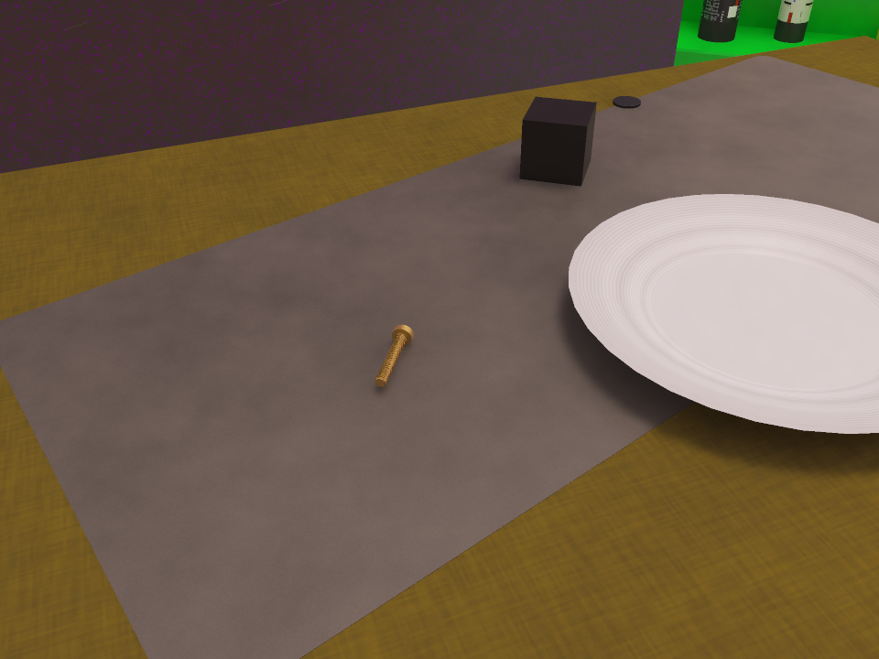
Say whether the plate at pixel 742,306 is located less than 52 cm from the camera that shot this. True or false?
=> true
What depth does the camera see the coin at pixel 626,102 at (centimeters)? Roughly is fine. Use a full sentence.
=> Relative to the camera, the coin at pixel 626,102 sits at a depth of 59 cm.
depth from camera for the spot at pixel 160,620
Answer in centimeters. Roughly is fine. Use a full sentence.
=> The distance from the camera to the spot at pixel 160,620 is 26 cm.
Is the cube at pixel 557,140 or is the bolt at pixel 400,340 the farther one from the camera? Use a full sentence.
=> When the cube at pixel 557,140 and the bolt at pixel 400,340 are compared by camera distance, the farther is the cube.
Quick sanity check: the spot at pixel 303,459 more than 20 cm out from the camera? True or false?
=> true
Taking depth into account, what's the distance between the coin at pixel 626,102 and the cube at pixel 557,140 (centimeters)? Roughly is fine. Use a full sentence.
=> Between the coin at pixel 626,102 and the cube at pixel 557,140, the distance is 15 cm.
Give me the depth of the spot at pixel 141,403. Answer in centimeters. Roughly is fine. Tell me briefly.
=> The depth of the spot at pixel 141,403 is 34 cm.
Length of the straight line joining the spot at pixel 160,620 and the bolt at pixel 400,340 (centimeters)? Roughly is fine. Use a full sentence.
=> From the spot at pixel 160,620 to the bolt at pixel 400,340 it is 15 cm.
